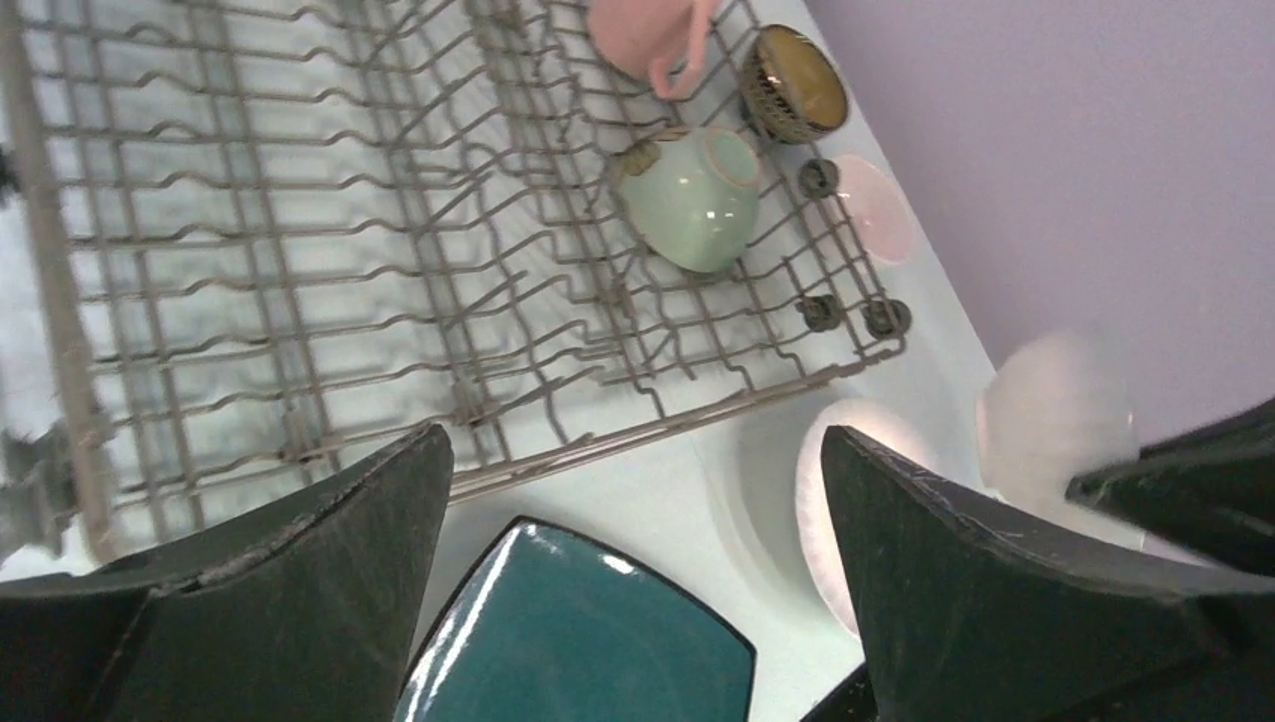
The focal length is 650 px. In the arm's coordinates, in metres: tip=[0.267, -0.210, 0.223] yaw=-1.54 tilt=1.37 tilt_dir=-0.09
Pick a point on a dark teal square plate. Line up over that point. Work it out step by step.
Dark teal square plate: at (569, 640)
Where the gripper would land: (409, 565)
Offset right in the image ≈ 0.080 m
Offset up in the image ≈ -0.032 m
Image right, in the arm's axes = (cos(yaw), sin(yaw)) = (cos(-1.54), sin(-1.54)) = (0.031, -1.000)
Image up, in the arm's axes = (-sin(yaw), cos(yaw)) = (1.000, 0.031)
Move = offset right · image right + offset up · image up = 0.080 · (0.031, -1.000) + (-0.032) · (1.000, 0.031) = (-0.030, -0.081) m
Target = tip + move = (0.267, -0.210) + (-0.030, -0.081) = (0.237, -0.291) m
Distance to move = √((-0.030)² + (-0.081)²) = 0.086 m
Already lined up (within 0.02 m)? 0.086 ≥ 0.02, so no
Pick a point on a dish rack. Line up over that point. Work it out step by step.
Dish rack: at (348, 263)
Where the gripper would land: (409, 565)
Offset right in the image ≈ -0.057 m
Offset up in the image ≈ 0.155 m
Image right, in the arm's axes = (cos(yaw), sin(yaw)) = (cos(-1.54), sin(-1.54)) = (0.031, -1.000)
Image up, in the arm's axes = (-sin(yaw), cos(yaw)) = (1.000, 0.031)
Move = offset right · image right + offset up · image up = -0.057 · (0.031, -1.000) + 0.155 · (1.000, 0.031) = (0.153, 0.062) m
Target = tip + move = (0.267, -0.210) + (0.153, 0.062) = (0.420, -0.148) m
Distance to move = √(0.153² + 0.062²) = 0.165 m
Already lined up (within 0.02 m)? 0.165 ≥ 0.02, so no
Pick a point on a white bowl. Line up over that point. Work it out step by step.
White bowl: at (874, 417)
Where the gripper would land: (409, 565)
Offset right in the image ≈ 0.323 m
Offset up in the image ≈ 0.130 m
Image right, in the arm's axes = (cos(yaw), sin(yaw)) = (cos(-1.54), sin(-1.54)) = (0.031, -1.000)
Image up, in the arm's axes = (-sin(yaw), cos(yaw)) = (1.000, 0.031)
Move = offset right · image right + offset up · image up = 0.323 · (0.031, -1.000) + 0.130 · (1.000, 0.031) = (0.140, -0.319) m
Target = tip + move = (0.267, -0.210) + (0.140, -0.319) = (0.407, -0.529) m
Distance to move = √(0.140² + (-0.319)²) = 0.348 m
Already lined up (within 0.02 m)? 0.348 ≥ 0.02, so no
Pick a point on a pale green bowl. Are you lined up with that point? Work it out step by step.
Pale green bowl: at (687, 172)
Where the gripper would land: (409, 565)
Offset right in the image ≈ 0.136 m
Offset up in the image ≈ 0.268 m
Image right, in the arm's axes = (cos(yaw), sin(yaw)) = (cos(-1.54), sin(-1.54)) = (0.031, -1.000)
Image up, in the arm's axes = (-sin(yaw), cos(yaw)) = (1.000, 0.031)
Move = offset right · image right + offset up · image up = 0.136 · (0.031, -1.000) + 0.268 · (1.000, 0.031) = (0.272, -0.128) m
Target = tip + move = (0.267, -0.210) + (0.272, -0.128) = (0.539, -0.338) m
Distance to move = √(0.272² + (-0.128)²) = 0.301 m
Lined up (within 0.02 m)? 0.301 ≥ 0.02, so no
